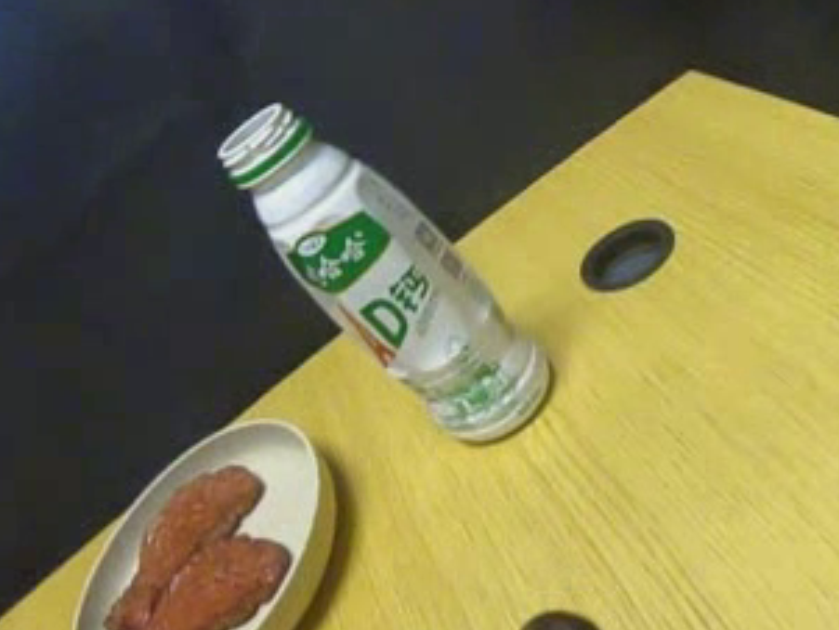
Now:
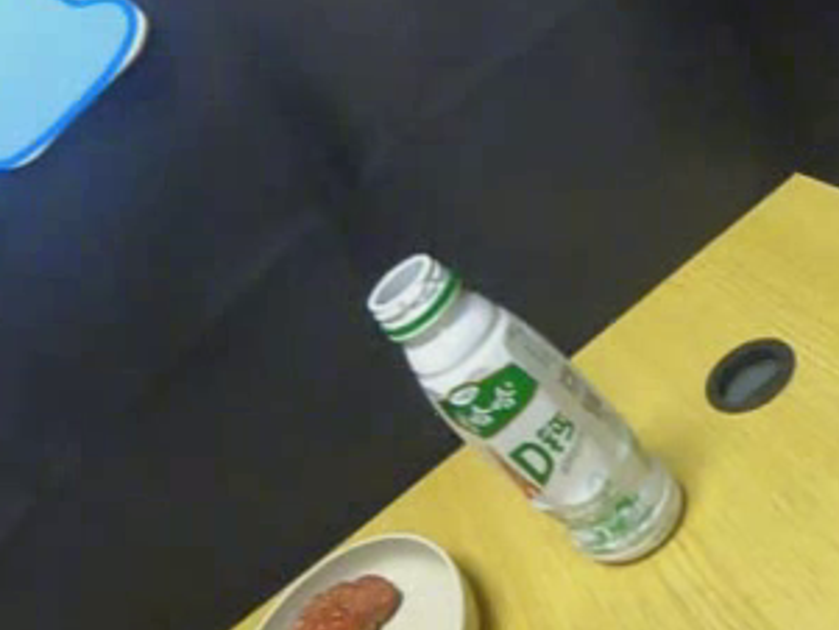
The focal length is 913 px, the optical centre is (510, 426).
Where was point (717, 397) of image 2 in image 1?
[593, 277]
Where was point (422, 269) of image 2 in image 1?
[274, 116]
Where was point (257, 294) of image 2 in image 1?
[128, 174]
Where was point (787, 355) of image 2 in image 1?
[667, 235]
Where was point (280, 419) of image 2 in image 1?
[142, 300]
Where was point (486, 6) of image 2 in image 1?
out of view
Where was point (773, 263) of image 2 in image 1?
[660, 151]
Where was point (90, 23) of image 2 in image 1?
out of view
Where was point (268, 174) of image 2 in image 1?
[144, 57]
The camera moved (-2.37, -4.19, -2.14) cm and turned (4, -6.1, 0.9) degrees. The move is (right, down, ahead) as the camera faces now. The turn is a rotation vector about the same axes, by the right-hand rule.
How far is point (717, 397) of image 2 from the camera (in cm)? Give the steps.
Match in image 1: (593, 277)
Lens distortion: too large to triangulate
Estimated depth: about 55.1 cm
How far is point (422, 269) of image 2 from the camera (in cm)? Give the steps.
Match in image 1: (274, 116)
Lens distortion: too large to triangulate
Estimated depth: about 40.5 cm
